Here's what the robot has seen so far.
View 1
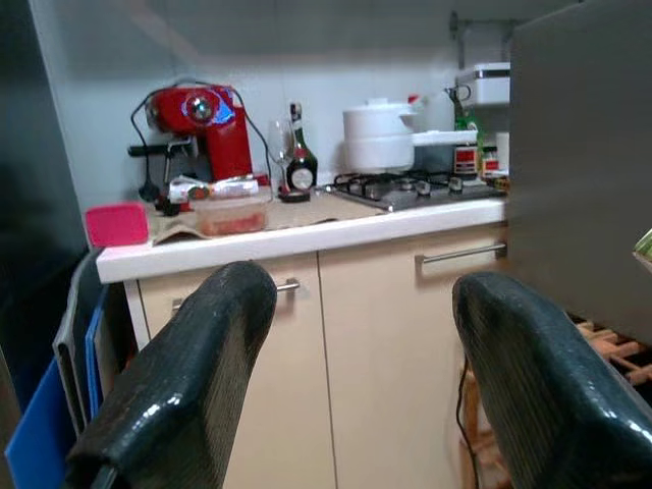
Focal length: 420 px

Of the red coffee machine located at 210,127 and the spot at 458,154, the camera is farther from the spot at 458,154.
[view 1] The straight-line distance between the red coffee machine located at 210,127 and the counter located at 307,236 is 42.0 cm.
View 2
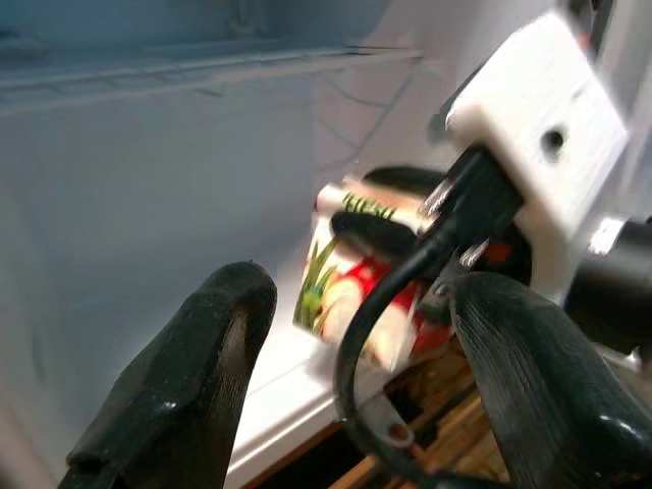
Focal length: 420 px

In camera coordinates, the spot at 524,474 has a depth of 7.1 cm.
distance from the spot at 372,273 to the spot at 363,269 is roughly 0.5 cm
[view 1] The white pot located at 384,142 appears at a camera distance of 104.7 cm.
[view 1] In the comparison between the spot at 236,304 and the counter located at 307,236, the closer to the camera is the spot at 236,304.
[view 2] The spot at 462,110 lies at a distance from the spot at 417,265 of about 4.0 cm.
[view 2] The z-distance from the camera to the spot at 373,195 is 16.2 cm.
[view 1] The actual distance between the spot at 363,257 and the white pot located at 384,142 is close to 41.4 cm.
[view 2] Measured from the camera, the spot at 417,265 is 10.7 cm away.
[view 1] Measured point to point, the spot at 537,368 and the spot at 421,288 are 76.2 cm apart.
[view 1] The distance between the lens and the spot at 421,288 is 81.2 cm.
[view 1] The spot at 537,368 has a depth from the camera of 6.6 cm.
